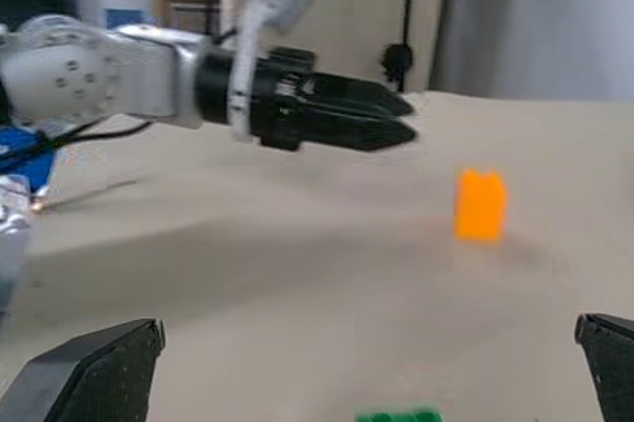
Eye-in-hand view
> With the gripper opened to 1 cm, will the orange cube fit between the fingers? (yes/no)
no
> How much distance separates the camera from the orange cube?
Estimated at 41.9 cm.
